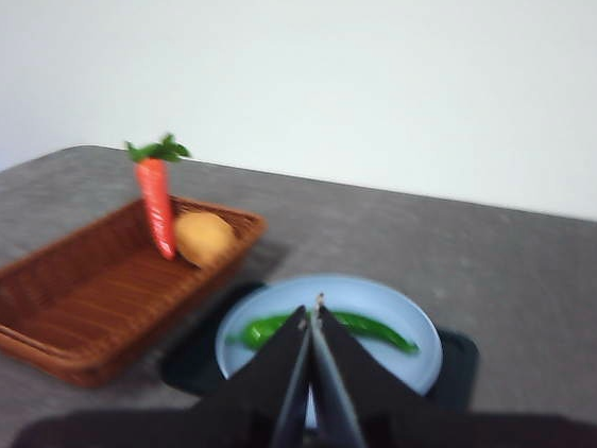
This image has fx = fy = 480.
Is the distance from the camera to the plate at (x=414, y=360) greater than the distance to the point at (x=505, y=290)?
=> No
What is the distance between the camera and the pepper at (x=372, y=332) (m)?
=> 0.455 meters
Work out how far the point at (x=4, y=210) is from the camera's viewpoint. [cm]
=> 77.0 centimeters
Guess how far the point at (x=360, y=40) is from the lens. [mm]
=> 707 millimeters
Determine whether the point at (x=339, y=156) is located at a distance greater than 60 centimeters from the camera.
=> Yes
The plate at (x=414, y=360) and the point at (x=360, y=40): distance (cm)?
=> 48.1 centimeters
